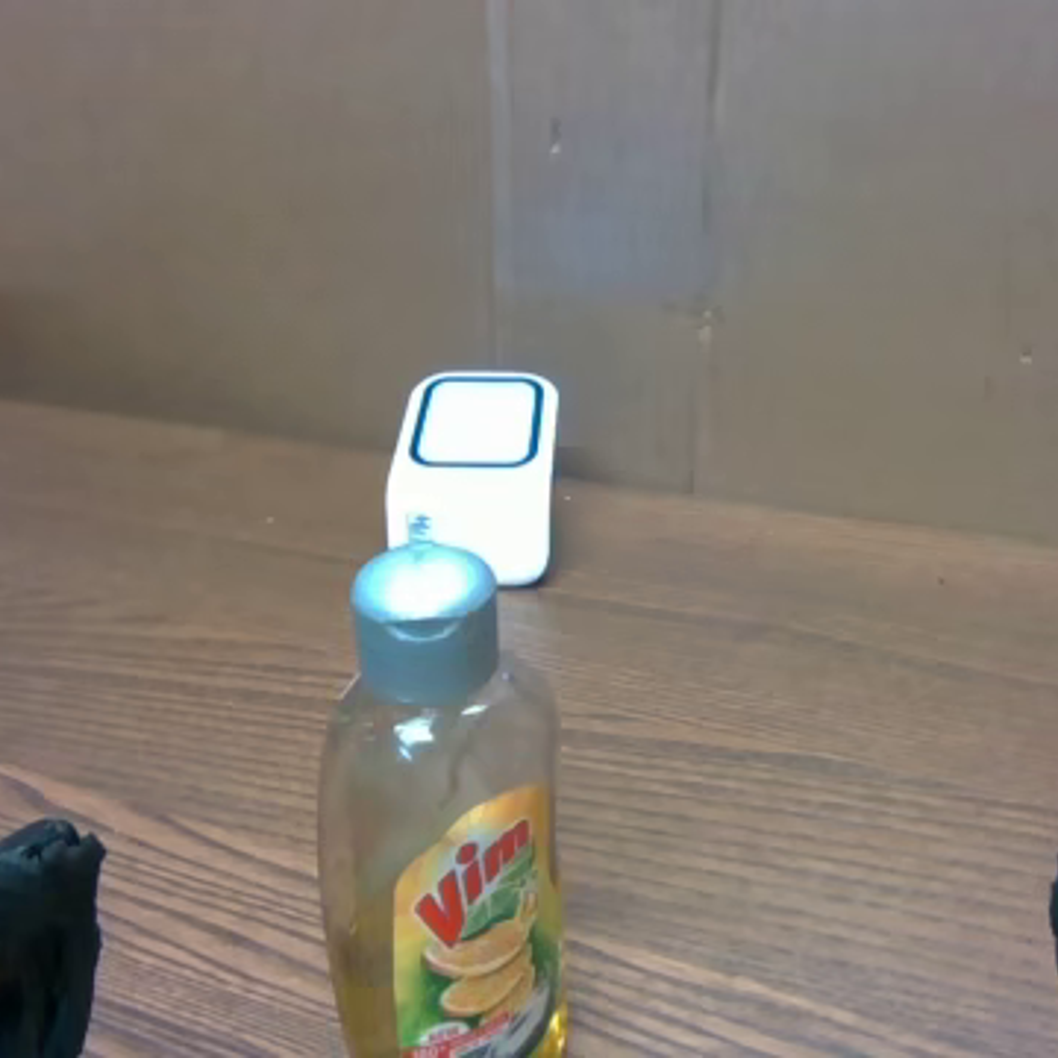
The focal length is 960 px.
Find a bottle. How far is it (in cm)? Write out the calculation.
Pixel: (442, 883)
Edge pixels: (322, 805), (554, 798)
Apparent size = sqrt((554 - 322)^2 + (805 - 798)^2) = 232 px
Physical size: about 5.5 cm
Distance = focal length * physical size / apparent size = 960 * 5.5 / 232 = 22.8 cm
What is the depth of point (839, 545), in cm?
58.9
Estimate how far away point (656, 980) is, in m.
0.303
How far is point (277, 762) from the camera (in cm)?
39.7
